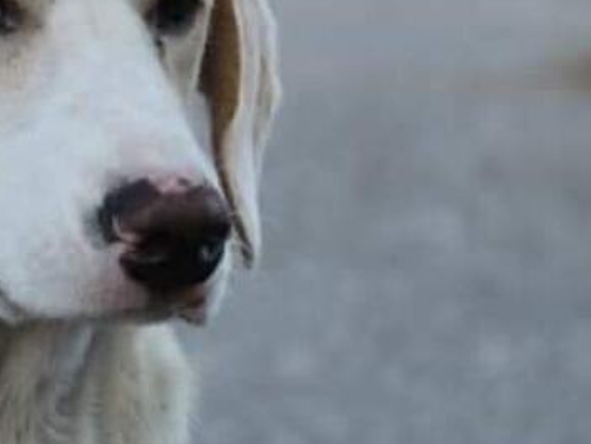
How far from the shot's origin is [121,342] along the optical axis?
132 inches

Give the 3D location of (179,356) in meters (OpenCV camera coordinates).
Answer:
(-0.11, 0.13, 3.52)

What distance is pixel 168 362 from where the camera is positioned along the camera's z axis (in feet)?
11.4

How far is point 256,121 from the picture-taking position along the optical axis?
11.3 ft

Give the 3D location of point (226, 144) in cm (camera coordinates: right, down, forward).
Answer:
(-6, -7, 341)

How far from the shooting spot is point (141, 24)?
3139 mm

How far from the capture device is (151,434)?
3393mm

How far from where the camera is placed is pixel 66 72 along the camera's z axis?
305 centimetres

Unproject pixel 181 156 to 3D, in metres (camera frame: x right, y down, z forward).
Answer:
(-0.09, -0.05, 2.97)

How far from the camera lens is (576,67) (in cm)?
1303

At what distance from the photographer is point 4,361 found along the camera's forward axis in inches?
130

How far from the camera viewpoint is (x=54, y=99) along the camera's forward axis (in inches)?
120
